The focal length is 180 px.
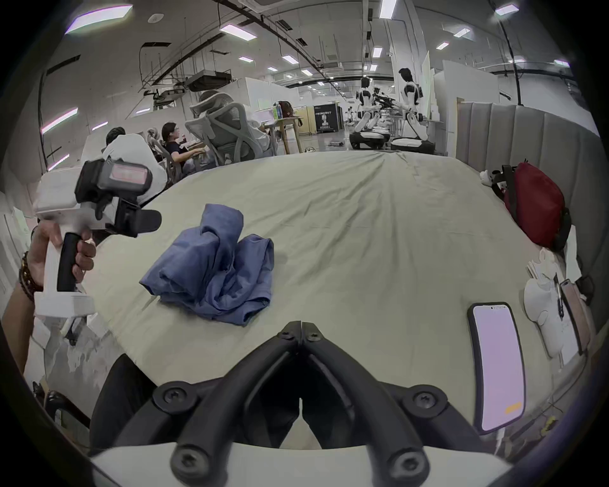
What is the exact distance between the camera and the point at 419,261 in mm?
231

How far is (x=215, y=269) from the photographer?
8.23 inches

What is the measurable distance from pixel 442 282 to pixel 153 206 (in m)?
1.233

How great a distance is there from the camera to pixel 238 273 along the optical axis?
0.225 meters

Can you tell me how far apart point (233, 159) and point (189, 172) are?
680 mm

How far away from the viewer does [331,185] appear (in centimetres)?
49.8

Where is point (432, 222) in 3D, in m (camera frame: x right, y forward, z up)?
(0.253, 0.299, 0.042)

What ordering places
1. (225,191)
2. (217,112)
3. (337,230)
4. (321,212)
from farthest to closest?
(217,112) → (225,191) → (321,212) → (337,230)

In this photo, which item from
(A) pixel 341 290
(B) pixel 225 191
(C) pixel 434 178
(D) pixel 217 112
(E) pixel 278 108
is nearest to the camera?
(A) pixel 341 290

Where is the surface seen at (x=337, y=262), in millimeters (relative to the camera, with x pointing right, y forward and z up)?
(47, 257, -27)

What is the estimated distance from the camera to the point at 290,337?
0.086 metres

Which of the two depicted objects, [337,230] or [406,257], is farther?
[337,230]

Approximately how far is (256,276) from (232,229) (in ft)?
0.219

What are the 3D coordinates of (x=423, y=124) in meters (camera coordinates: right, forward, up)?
(1.919, 2.081, 1.935)

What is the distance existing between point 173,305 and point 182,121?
8.296 meters

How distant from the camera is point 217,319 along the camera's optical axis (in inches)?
7.91

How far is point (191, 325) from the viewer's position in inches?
7.68

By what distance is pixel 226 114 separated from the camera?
93.0cm

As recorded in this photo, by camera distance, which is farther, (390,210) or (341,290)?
(390,210)

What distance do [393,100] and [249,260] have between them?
2.938 metres

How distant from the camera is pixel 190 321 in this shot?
0.201m

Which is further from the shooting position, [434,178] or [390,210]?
[434,178]

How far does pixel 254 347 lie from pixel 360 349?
4.37 inches
